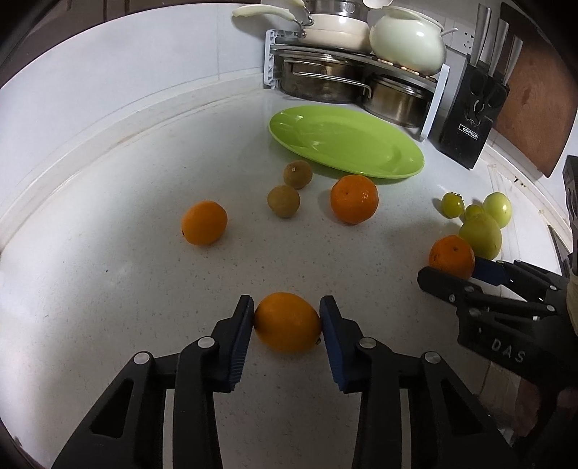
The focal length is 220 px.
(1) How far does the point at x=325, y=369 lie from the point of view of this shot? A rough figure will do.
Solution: Around 12 centimetres
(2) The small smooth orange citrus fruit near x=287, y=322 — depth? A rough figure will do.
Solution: Around 10 centimetres
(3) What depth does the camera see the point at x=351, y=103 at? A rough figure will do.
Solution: Around 43 centimetres
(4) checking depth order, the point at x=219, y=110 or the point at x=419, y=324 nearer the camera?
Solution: The point at x=419, y=324
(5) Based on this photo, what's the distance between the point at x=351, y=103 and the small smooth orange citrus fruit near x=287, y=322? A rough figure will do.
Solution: Around 52 centimetres
